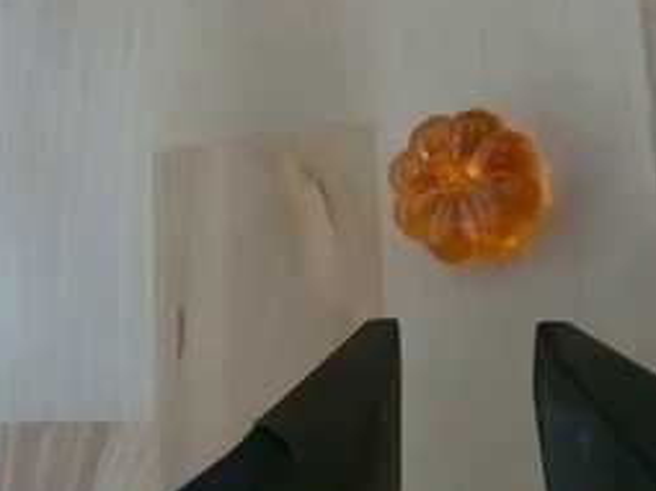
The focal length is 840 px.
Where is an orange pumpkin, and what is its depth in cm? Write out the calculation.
Position in the image: (471, 187)
Opposite edges: (408, 142), (534, 236)
Size in pixels = sqrt((534 - 408)^2 + (236 - 142)^2) = 157 px
True size: about 2.4 cm
Distance = focal length * true size / size in pixels = 840 * 2.4 / 157 = 12.8 cm
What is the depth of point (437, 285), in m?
0.131
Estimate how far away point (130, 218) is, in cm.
15.2
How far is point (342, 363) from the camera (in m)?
0.090
